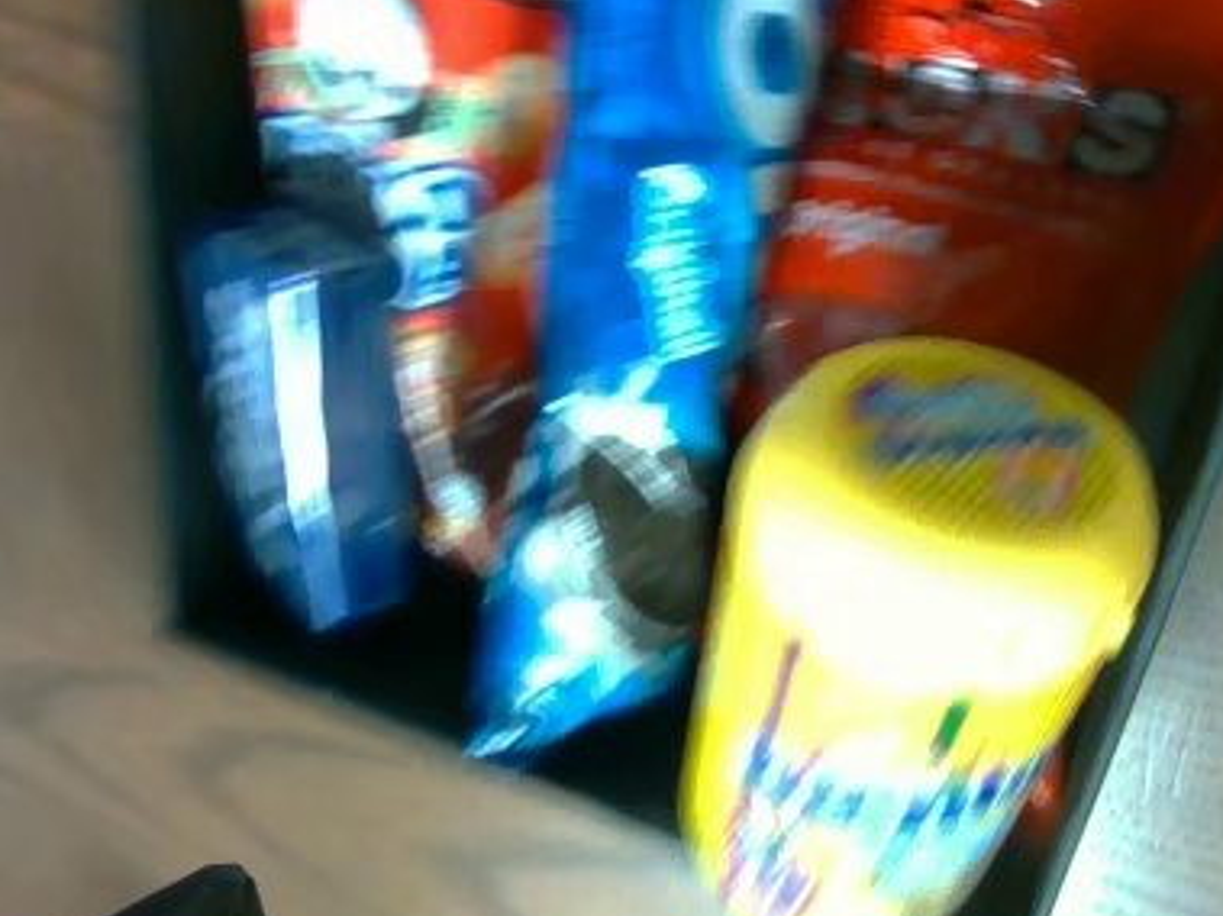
If this photo were rotated 90 degrees clockwise, would the yellow lid near (940, 504) be below or above the blue cookie packet near (288, 288)?
below
Would it be wrong to deny that the blue cookie packet near (288, 288) is to the right of the yellow lid near (940, 504), from the camera's perspective?
no
If you slide a card upward over the picture from the bottom, which of the yellow lid near (940, 504) or the blue cookie packet near (288, 288) disappears sooner?
the yellow lid
